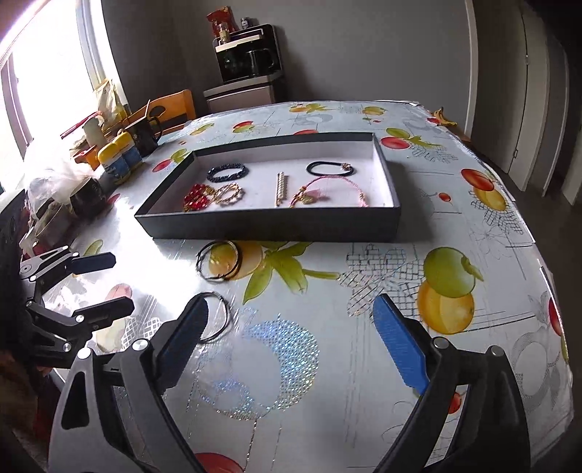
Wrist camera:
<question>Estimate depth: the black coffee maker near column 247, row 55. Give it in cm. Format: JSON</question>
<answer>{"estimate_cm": 97.6}</answer>
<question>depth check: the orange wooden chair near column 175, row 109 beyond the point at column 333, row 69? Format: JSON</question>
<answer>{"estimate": false}</answer>
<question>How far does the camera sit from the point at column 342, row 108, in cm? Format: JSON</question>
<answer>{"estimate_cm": 50.6}</answer>
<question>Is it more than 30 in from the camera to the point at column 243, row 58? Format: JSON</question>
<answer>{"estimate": true}</answer>
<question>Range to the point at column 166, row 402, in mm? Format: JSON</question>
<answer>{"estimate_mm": 120}</answer>
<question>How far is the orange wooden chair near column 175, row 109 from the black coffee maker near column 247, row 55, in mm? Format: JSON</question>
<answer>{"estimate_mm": 656}</answer>
